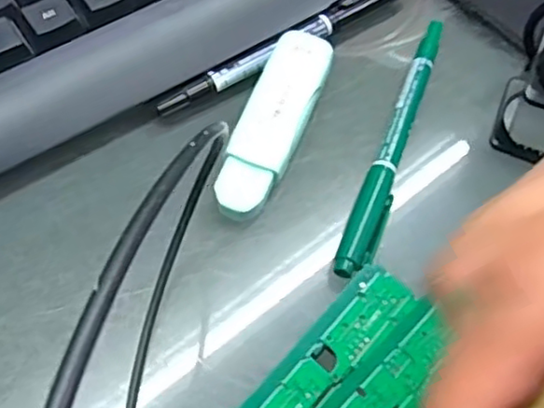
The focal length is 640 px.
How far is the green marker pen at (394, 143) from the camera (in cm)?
27.2
